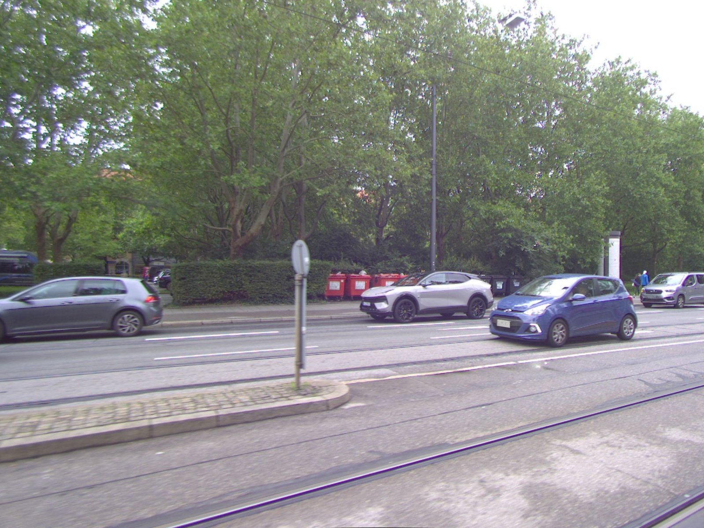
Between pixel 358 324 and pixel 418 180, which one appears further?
pixel 418 180

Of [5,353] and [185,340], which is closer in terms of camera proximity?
[5,353]

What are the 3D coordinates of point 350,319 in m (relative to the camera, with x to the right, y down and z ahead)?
(-0.02, 1.70, 13.77)

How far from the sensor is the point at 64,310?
10352 millimetres

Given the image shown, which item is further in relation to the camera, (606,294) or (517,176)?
(517,176)

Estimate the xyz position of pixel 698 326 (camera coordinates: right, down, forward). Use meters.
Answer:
(9.64, 1.67, 11.35)

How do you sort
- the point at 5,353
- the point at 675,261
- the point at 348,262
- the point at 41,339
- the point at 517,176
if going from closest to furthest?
the point at 5,353, the point at 41,339, the point at 348,262, the point at 517,176, the point at 675,261

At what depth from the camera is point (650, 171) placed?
30557 mm

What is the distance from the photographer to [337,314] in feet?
52.2

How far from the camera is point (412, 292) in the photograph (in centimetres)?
1400

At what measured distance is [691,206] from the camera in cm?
3421

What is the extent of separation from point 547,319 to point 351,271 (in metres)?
14.1

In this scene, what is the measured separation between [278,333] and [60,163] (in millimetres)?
9929

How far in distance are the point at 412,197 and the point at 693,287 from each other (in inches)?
613

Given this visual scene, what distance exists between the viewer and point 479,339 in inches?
358

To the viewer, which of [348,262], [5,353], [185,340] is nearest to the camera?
[5,353]

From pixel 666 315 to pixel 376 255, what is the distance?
1536 cm

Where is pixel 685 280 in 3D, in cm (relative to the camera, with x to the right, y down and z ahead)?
(1699, 79, 2088)

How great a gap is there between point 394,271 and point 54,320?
1560cm

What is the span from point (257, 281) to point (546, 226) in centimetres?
1862

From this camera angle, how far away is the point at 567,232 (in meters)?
26.7

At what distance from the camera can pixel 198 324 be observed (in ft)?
42.2

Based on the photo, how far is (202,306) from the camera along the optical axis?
16.9 meters
